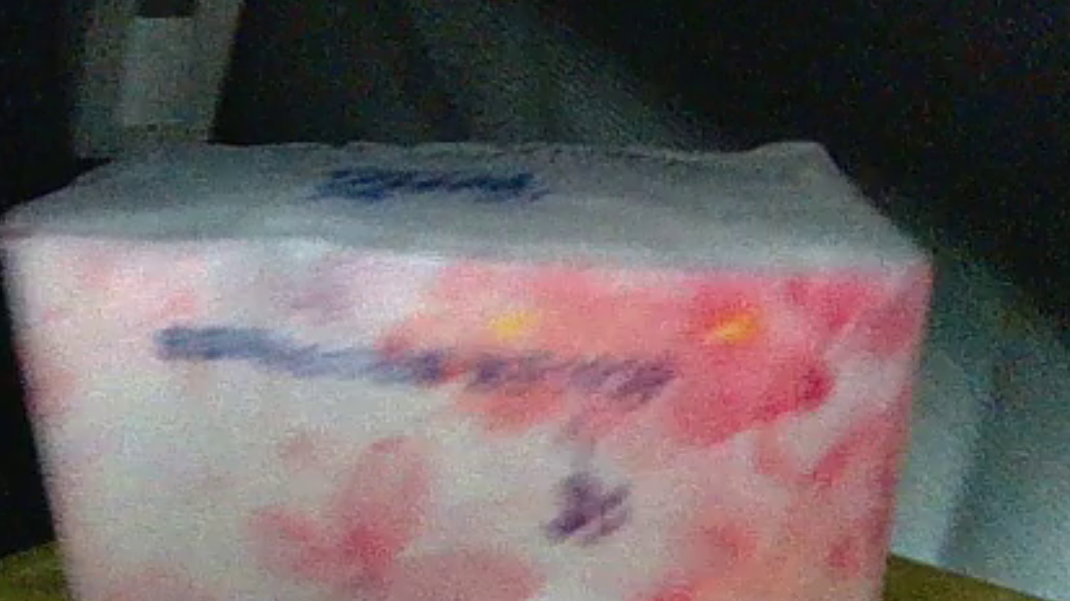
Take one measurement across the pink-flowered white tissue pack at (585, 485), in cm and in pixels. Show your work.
Physical size ≈ 5.2 cm
Edges: (45, 485), (895, 485)
Size in pixels = 895 - 45 = 850 px
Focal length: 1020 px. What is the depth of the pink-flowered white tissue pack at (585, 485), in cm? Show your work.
Distance from the camera = focal length * physical size / size in pixels = 1020 * 5.2 / 850 = 6.2 cm
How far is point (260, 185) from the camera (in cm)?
6.5
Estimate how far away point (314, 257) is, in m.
0.058
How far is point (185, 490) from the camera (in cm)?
6.2
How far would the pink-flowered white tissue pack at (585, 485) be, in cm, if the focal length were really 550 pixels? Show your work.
Distance from the camera = focal length * physical size / size in pixels = 550 * 5.2 / 850 = 3.4 cm
